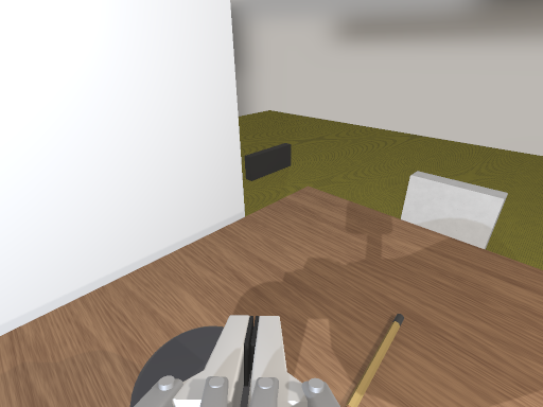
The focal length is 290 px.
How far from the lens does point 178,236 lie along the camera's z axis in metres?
0.745

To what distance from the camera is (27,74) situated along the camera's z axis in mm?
446

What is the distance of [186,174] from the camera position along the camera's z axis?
70.2 centimetres

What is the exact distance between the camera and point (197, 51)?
62.4 centimetres

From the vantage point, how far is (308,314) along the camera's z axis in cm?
33.6

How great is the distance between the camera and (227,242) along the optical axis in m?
0.465

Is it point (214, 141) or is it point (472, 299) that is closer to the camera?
point (472, 299)

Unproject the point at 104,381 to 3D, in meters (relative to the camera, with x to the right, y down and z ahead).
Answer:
(-0.156, 0.166, 0.271)

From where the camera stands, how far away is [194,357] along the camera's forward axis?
0.173 meters

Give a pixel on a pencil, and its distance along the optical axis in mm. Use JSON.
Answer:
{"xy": [374, 363], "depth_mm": 274}

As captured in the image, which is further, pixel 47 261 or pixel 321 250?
pixel 47 261

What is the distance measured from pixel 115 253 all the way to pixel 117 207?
0.358 ft

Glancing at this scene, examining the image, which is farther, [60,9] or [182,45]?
[182,45]

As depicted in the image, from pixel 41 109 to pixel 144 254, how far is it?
1.180 feet

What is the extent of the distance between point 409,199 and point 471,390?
6.032 ft

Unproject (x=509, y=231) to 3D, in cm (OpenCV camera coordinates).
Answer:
(166.8, 19.7, 203.3)

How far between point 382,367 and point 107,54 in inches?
24.47

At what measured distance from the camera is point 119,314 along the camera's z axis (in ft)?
1.117
